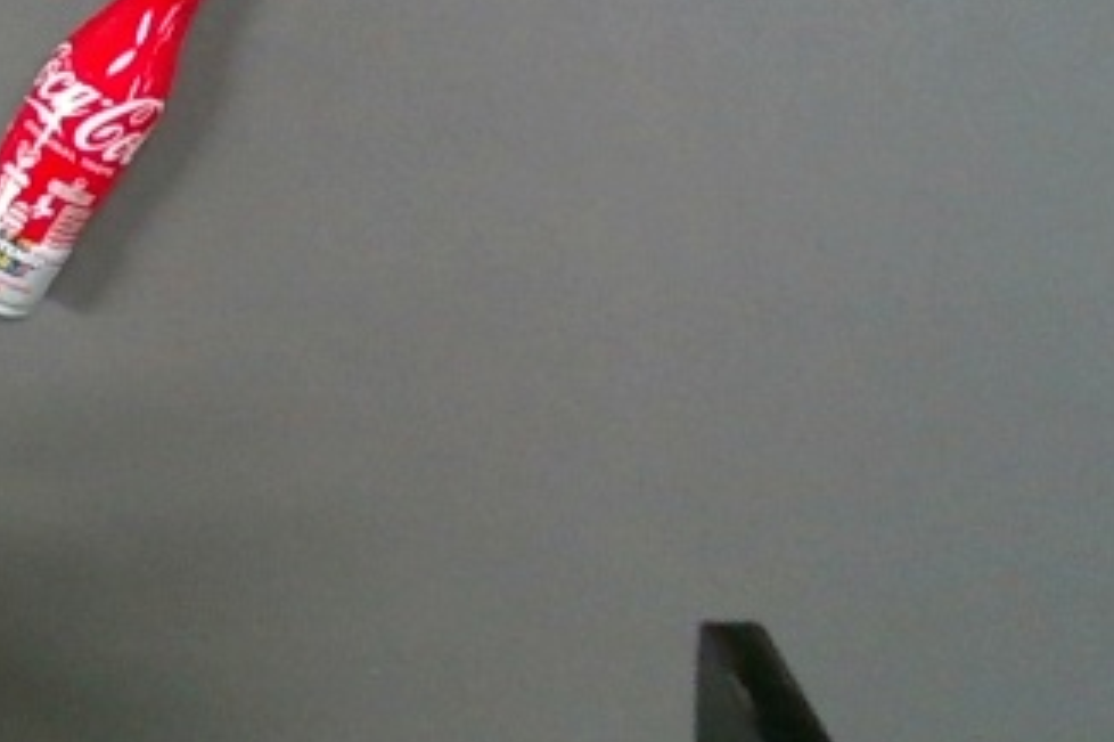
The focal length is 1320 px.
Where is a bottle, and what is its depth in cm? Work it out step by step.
Location: (100, 90)
Endpoints: (34, 81), (137, 148)
Span in the image = sqrt((137 - 34)^2 + (148 - 81)^2) = 123 px
Physical span ≈ 5.2 cm
Depth = focal length * physical span / span in the image = 1320 * 5.2 / 123 = 55.8 cm
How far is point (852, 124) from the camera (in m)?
0.602
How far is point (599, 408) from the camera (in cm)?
61.9
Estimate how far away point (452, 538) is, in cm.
62.8
